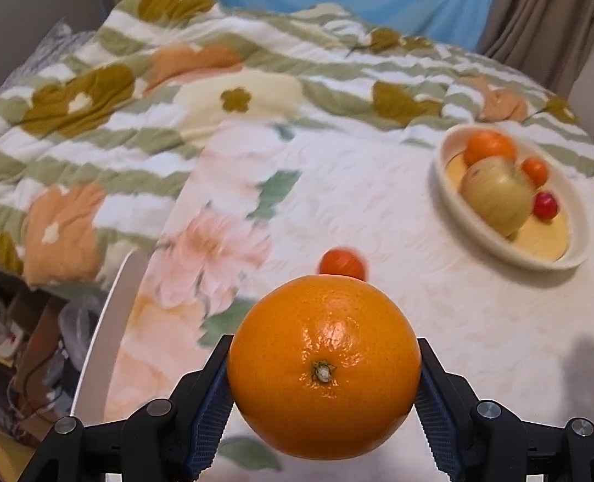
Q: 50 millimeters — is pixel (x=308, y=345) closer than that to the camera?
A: No
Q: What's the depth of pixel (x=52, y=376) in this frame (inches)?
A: 24.3 inches
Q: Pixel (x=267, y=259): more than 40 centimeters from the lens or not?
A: No
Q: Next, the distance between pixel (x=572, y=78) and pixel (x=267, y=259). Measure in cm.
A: 155.9 centimeters
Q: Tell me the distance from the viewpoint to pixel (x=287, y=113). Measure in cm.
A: 68.9 centimeters
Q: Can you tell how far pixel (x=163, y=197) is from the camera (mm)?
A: 532 millimeters
